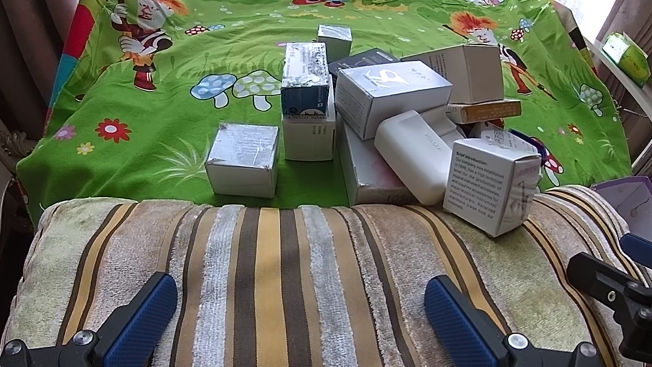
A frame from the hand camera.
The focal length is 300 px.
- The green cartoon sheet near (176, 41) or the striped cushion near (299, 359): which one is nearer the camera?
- The striped cushion is closest.
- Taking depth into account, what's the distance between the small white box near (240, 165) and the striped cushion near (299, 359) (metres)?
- About 0.129 m.
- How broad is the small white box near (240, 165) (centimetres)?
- Approximately 4.6 cm.
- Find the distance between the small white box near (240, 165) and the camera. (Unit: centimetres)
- It's 18.7 cm away.
